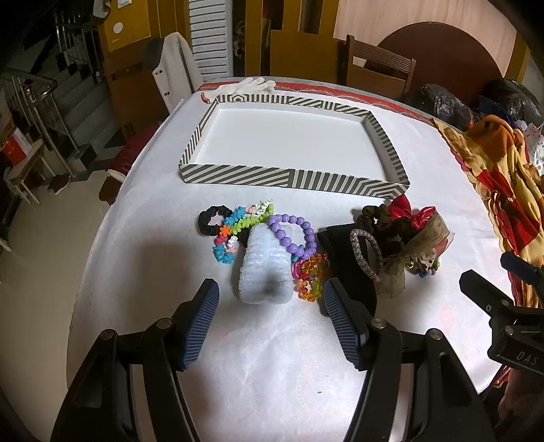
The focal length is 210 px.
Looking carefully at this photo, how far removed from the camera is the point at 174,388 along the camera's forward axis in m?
0.043

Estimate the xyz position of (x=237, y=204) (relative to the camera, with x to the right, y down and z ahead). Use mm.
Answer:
(-45, -30, 263)

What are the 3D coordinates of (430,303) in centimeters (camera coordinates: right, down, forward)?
(20.8, 9.9, 20.5)

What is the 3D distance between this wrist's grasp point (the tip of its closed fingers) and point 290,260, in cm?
7.9

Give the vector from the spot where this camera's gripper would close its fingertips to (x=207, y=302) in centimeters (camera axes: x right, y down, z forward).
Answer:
(-3.2, 0.2, -3.3)

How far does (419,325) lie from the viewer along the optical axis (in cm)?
19.1

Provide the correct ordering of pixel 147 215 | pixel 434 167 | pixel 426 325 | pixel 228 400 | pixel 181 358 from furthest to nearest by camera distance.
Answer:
pixel 434 167 > pixel 147 215 > pixel 426 325 > pixel 228 400 > pixel 181 358

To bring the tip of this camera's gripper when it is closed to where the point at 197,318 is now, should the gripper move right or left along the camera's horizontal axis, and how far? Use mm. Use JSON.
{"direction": "left", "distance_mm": 33}

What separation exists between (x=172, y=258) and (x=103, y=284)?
11.0 cm

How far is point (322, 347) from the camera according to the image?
0.182m

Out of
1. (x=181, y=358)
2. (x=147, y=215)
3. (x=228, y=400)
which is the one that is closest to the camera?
(x=181, y=358)

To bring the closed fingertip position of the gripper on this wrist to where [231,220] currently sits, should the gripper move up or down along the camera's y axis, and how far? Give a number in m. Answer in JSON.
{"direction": "up", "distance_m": 0.044}

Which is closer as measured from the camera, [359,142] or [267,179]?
[267,179]

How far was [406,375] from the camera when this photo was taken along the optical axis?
16.1cm

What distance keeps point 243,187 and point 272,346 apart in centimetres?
20.2

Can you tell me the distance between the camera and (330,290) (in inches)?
4.16

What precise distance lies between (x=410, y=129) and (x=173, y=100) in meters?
0.968

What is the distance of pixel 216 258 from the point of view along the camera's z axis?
0.225 metres

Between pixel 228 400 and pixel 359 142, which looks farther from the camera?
pixel 359 142

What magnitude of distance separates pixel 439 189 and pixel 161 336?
1.540 ft

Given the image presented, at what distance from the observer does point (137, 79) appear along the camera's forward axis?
642 millimetres

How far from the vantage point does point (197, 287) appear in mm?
206

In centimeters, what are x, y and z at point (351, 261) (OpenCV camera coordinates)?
(7.9, 3.3, 19.6)

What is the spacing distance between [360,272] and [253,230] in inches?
4.58

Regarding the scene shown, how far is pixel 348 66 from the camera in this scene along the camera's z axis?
2.261 feet

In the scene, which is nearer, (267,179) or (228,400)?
(228,400)

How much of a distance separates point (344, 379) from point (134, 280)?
0.259 meters
